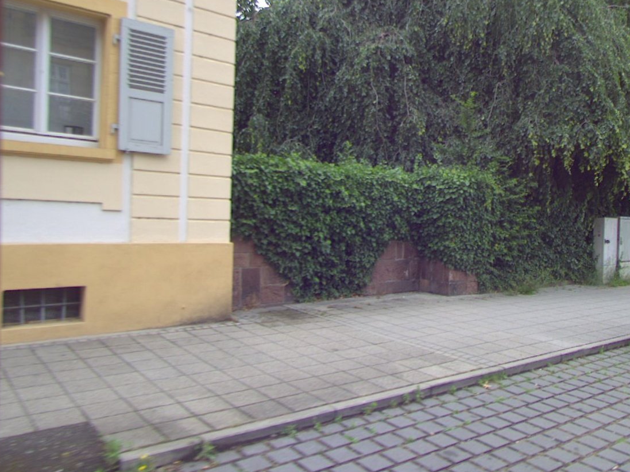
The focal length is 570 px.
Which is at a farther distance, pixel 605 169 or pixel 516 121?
pixel 605 169

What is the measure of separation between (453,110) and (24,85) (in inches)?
304

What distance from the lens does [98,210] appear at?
6147 millimetres

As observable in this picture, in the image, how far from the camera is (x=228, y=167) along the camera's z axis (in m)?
6.94

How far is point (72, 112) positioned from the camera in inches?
261

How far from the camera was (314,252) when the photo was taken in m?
8.51

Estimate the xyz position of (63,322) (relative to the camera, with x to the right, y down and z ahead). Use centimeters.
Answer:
(-254, 84, 605)

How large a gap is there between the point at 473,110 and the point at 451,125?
802mm

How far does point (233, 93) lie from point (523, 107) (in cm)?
629

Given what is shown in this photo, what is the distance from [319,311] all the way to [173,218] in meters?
2.39

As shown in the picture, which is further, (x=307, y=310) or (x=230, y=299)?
(x=307, y=310)

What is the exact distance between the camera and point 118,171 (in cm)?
624

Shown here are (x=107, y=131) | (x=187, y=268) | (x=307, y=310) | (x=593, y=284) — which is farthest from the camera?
(x=593, y=284)

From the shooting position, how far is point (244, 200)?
7.62 metres

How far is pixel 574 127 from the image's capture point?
10.00 metres

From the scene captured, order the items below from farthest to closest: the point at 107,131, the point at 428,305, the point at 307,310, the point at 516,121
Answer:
the point at 516,121 > the point at 428,305 > the point at 307,310 > the point at 107,131

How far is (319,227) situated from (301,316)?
1.46m

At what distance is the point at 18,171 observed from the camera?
5.69m

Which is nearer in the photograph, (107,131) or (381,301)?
(107,131)

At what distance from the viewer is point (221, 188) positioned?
272 inches

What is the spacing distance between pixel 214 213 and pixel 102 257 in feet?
4.37

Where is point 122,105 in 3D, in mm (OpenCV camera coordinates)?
(-2001, -1317, 6142)

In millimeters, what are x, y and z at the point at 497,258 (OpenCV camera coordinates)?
(3319, 399, 10133)
